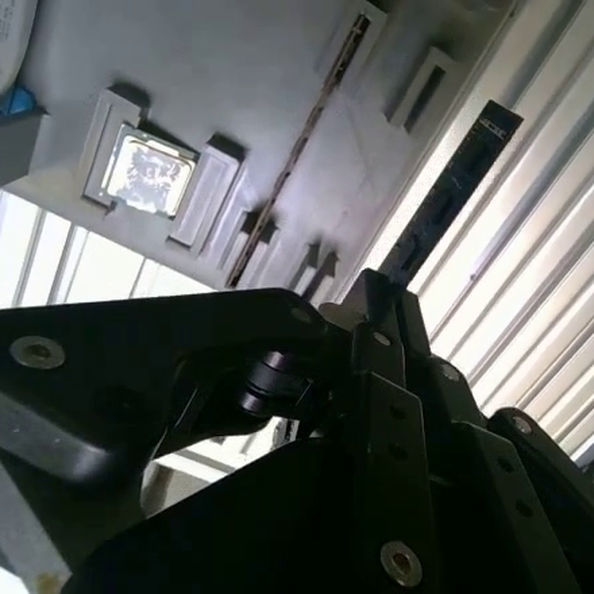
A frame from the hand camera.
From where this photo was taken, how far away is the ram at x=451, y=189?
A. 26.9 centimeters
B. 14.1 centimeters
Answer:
B
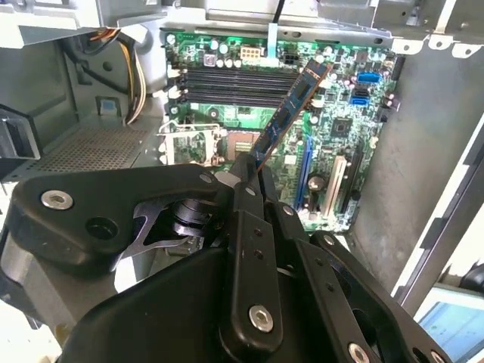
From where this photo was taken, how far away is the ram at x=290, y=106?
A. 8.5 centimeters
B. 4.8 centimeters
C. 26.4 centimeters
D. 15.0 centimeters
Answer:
D
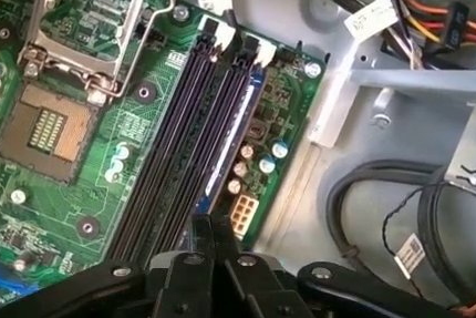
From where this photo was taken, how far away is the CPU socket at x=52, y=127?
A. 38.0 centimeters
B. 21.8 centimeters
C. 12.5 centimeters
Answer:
B
